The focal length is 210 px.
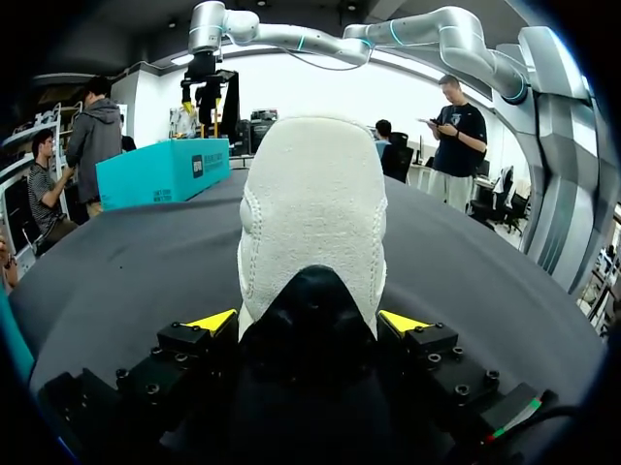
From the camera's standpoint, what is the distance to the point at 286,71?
2329 millimetres

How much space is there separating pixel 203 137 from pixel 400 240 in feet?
9.224

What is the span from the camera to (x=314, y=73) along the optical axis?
237.8 centimetres

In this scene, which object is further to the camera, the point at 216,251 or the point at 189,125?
the point at 189,125

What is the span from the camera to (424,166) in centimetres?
272.8

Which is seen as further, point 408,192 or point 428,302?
point 408,192

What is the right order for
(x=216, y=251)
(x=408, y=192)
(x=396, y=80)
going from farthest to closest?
(x=396, y=80)
(x=408, y=192)
(x=216, y=251)

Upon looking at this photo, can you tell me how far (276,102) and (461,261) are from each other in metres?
3.180

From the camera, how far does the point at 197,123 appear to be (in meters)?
2.591

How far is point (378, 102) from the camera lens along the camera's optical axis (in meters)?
2.617

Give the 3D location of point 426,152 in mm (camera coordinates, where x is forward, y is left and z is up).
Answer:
(2871, -2004, 1450)

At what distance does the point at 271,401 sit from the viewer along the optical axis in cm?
7.7

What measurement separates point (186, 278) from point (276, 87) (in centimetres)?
324.1

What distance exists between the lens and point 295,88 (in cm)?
247.3

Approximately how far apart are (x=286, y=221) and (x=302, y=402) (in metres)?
0.089

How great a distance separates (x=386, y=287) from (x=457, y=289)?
0.078 metres

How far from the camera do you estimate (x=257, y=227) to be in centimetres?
7.7

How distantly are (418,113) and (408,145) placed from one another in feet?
2.390

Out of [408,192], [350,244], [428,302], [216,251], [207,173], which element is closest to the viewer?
[350,244]

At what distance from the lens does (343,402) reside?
0.078 meters

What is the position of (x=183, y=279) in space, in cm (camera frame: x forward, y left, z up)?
(16.0, 11.5, -3.9)

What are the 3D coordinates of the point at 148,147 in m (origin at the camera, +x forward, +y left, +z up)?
(0.299, 0.333, 0.187)

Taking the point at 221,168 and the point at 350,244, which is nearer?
the point at 350,244
